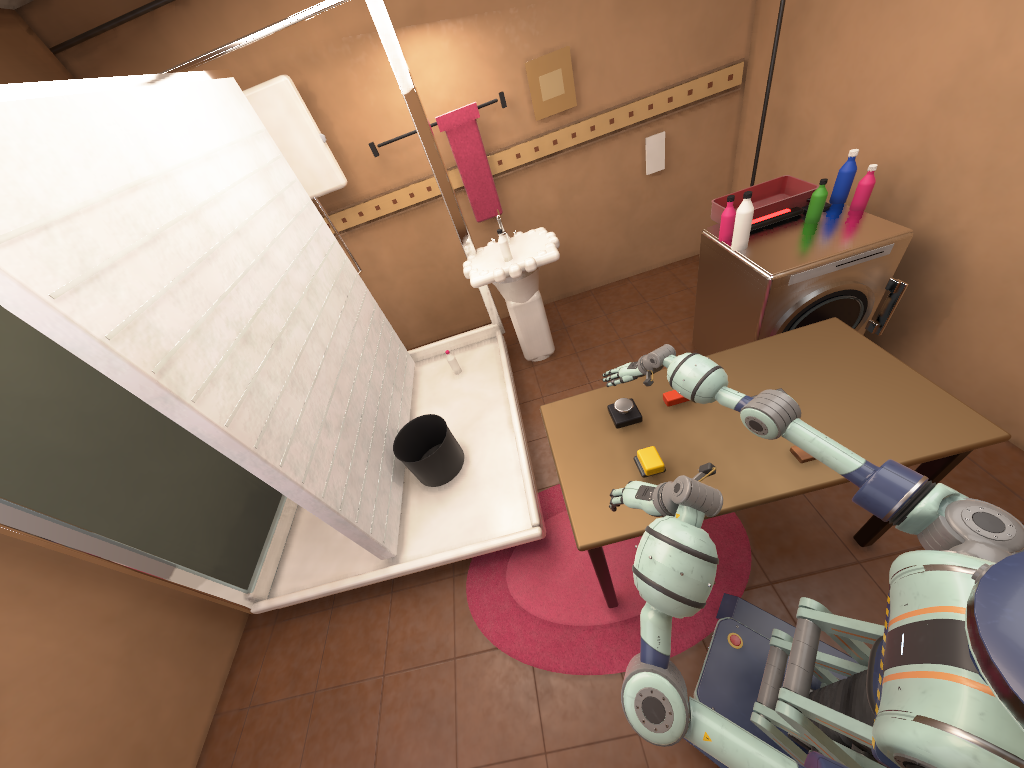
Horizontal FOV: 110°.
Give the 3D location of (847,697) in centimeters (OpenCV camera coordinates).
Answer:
(77.5, 72.4, 82.9)

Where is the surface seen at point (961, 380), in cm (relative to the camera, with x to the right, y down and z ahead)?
(220.5, -1.7, 176.1)

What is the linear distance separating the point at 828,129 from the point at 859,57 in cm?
32.1

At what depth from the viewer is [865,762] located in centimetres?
77.9

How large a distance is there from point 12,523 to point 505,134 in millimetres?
3035

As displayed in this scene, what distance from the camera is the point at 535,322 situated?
2.678m

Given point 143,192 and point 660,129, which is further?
point 660,129

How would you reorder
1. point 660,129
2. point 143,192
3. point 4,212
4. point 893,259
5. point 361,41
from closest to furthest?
1. point 4,212
2. point 143,192
3. point 893,259
4. point 361,41
5. point 660,129

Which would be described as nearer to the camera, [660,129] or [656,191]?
[660,129]

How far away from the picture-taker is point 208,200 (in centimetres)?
133.6

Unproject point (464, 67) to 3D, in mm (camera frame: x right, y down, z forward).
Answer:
(-298, -1988, 2255)

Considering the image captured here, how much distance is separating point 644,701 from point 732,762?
0.125 metres

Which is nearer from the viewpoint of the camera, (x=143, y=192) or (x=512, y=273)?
(x=143, y=192)

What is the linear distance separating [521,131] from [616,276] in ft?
4.838

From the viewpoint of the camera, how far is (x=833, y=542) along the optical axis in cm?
156.9

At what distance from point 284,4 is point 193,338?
2.153m

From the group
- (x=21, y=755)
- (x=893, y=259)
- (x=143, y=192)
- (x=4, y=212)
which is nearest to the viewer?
(x=4, y=212)

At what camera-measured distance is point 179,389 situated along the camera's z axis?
102.1 centimetres

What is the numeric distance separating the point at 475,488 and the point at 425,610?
0.649 meters

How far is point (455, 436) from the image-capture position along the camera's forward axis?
2.376 m

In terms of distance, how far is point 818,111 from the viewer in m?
2.056

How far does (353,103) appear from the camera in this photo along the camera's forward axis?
229.7cm

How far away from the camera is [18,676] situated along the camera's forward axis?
1255mm
